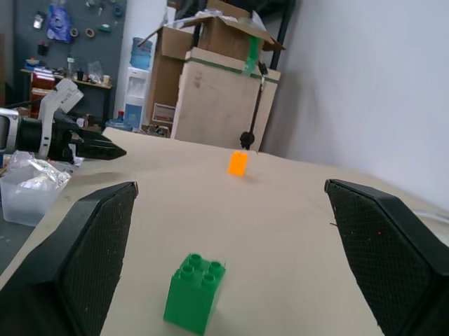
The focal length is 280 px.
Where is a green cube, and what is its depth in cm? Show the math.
Location: (196, 295)
Endpoints: (170, 284), (215, 300)
Apparent size = √((215 - 170)² + (300 - 284)²) = 48 px
Physical size ≈ 3.2 cm
Distance from the camera = focal length · physical size / apparent size = 280 · 3.2 / 48 = 18.7 cm
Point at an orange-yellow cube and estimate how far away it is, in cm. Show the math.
Location: (238, 162)
Endpoints: (229, 161), (246, 164)
Apparent size = √((246 - 229)² + (164 - 161)²) = 17 px
Physical size ≈ 3.5 cm
Distance from the camera = focal length · physical size / apparent size = 280 · 3.5 / 17 = 57.6 cm
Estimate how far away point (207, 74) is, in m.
1.237
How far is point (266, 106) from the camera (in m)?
1.337
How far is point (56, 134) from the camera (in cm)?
37.4
